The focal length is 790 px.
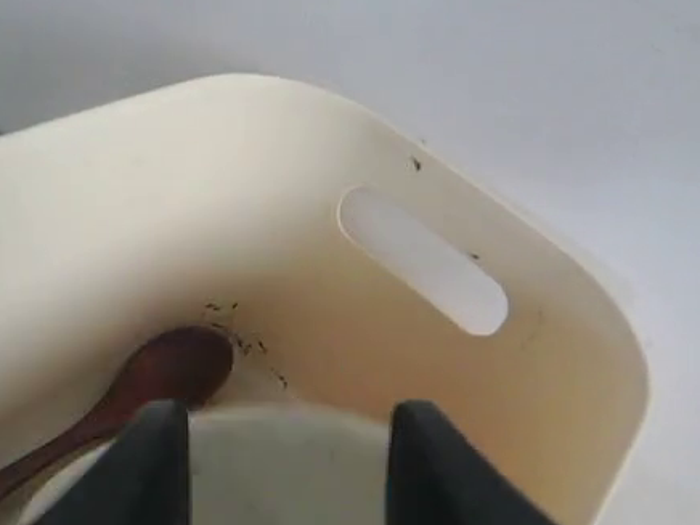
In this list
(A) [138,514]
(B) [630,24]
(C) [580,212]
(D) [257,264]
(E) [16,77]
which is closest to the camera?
(A) [138,514]

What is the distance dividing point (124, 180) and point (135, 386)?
0.326 ft

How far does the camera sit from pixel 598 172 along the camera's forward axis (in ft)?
0.858

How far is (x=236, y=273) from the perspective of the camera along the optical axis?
33.9cm

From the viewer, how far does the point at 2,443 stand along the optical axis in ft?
0.963

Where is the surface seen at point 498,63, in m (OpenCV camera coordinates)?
(0.048, -0.065, 0.262)

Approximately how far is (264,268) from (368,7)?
4.65 inches

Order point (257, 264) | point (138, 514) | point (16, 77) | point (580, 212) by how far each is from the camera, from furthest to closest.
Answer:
1. point (16, 77)
2. point (257, 264)
3. point (580, 212)
4. point (138, 514)

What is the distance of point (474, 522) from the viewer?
0.279ft

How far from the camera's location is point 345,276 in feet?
1.058

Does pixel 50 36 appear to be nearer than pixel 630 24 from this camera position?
No

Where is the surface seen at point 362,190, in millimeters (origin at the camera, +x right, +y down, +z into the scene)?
(5, -28, 304)

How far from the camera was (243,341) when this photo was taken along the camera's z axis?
0.360m

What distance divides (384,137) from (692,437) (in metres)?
0.149

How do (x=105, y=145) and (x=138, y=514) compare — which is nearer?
(x=138, y=514)

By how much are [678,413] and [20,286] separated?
22.7 cm

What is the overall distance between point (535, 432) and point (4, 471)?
7.49 inches

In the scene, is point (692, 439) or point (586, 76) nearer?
point (586, 76)

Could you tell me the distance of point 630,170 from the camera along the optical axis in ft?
0.840

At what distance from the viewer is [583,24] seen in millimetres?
243

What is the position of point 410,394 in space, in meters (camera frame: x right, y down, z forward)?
(0.024, 0.053, 0.324)

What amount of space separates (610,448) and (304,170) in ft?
0.485

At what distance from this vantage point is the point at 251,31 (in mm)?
307
